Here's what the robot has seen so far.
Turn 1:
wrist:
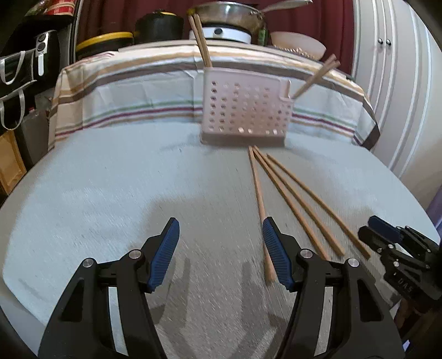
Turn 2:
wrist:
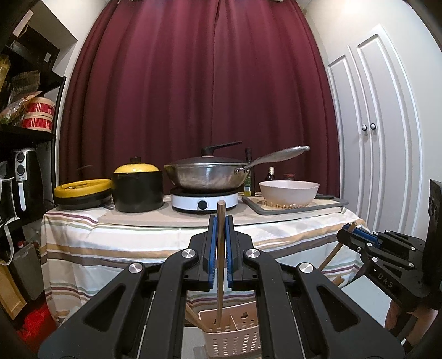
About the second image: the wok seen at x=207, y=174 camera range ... 51 cm.
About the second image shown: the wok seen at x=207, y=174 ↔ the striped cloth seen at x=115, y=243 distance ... 34 cm.
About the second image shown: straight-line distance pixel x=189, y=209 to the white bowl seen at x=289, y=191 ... 33 cm.
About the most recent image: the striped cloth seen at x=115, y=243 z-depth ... 39 cm.
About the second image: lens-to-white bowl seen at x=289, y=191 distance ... 51 cm.
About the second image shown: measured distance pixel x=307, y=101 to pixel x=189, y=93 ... 72 cm.
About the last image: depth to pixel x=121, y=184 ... 54 cm.
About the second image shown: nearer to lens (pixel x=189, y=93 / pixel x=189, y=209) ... Pixel x=189, y=209.
